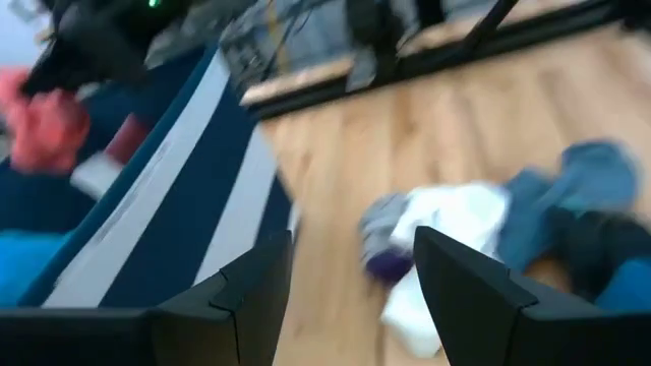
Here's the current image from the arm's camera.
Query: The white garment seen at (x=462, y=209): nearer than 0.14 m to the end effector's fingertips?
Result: No
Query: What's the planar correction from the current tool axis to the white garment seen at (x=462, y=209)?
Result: It's 0.127 m to the right and 0.083 m down.
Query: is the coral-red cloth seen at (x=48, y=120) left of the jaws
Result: Yes
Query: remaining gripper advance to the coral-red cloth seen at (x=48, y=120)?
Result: Something like 0.186 m.
